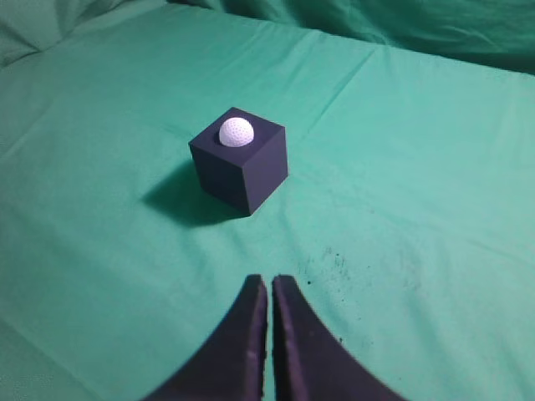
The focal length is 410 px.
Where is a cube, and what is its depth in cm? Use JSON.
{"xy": [244, 175], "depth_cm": 44.6}
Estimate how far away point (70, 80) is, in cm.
77.6
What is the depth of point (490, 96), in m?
0.611
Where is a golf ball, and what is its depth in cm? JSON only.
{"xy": [236, 133], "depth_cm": 45.8}
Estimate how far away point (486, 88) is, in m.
0.626
